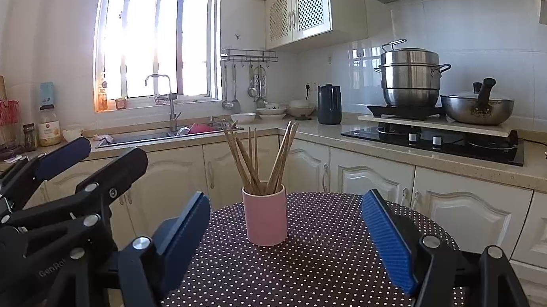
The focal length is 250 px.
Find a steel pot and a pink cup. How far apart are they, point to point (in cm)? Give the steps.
Steel pot: at (477, 107), depth ≈ 59.6 cm
Pink cup: at (266, 212), depth ≈ 41.3 cm
Difference across the image ≈ 67.7 cm
Depth difference = 59.6 − 41.3 = 18.3 cm
Straight-line distance = √(difference across the image² + depth difference²) = √(67.7² + 18.3²) = 70.1 cm
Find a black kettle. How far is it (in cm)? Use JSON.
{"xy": [329, 100], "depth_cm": 135.4}
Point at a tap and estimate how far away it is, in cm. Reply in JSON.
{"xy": [171, 96], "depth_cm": 138.1}
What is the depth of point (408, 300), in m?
0.248
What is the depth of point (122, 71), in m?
1.365
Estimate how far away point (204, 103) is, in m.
1.652
